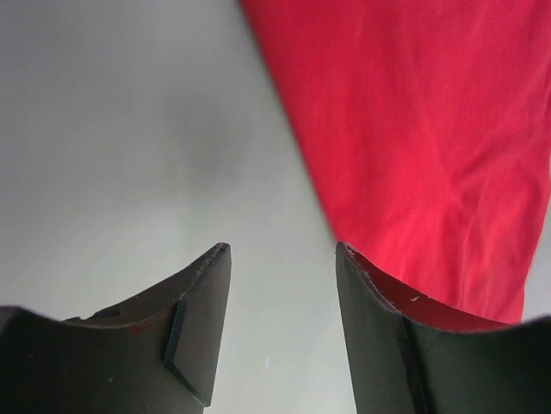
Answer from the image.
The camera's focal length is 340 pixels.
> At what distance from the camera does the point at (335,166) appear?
21 cm
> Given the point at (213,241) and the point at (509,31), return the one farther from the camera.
The point at (509,31)
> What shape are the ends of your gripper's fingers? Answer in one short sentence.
They taper to narrow tips.
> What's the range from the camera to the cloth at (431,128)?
24 cm
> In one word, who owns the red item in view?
Unknown
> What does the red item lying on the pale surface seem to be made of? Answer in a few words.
Soft woven fabric
